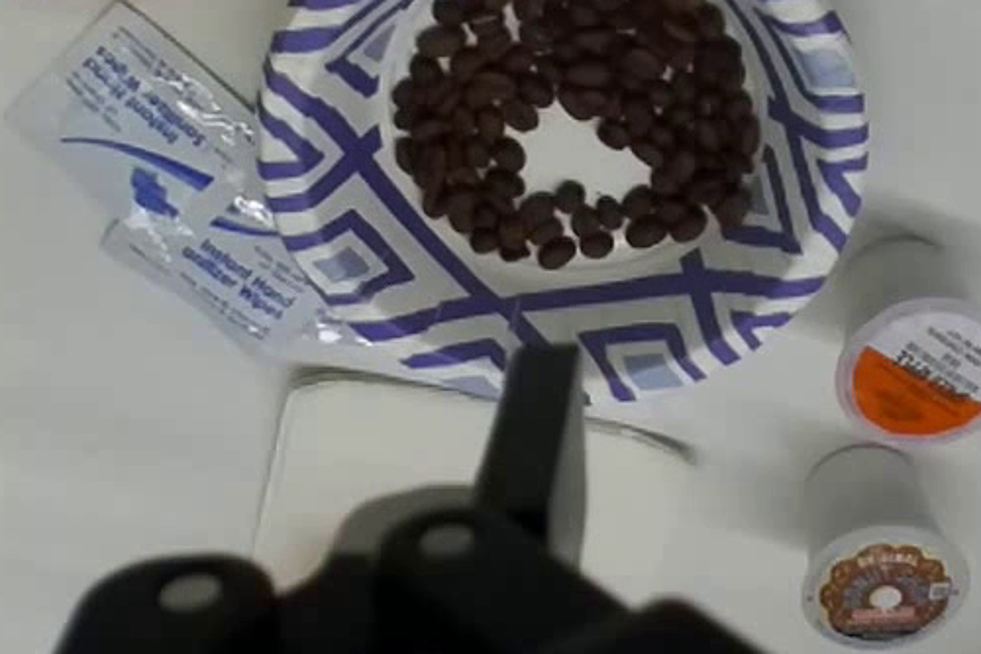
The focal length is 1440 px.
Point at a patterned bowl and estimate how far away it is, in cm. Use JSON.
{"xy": [664, 309], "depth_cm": 39.7}
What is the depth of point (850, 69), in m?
0.349
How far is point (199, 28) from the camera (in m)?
0.370
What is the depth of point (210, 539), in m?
0.456
